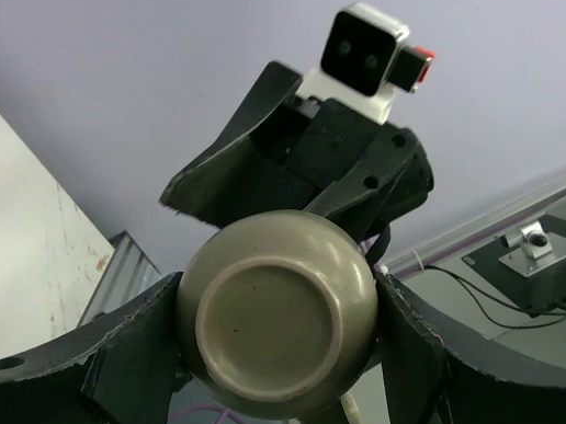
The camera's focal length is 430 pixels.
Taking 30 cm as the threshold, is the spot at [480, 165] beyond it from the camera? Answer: yes
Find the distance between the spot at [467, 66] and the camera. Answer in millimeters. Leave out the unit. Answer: 659
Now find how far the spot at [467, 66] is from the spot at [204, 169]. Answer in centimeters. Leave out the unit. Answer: 59.5
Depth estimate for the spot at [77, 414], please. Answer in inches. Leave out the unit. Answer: 3.1
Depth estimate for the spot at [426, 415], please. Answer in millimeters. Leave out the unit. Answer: 90
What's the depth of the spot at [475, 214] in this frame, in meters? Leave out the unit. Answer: 0.775
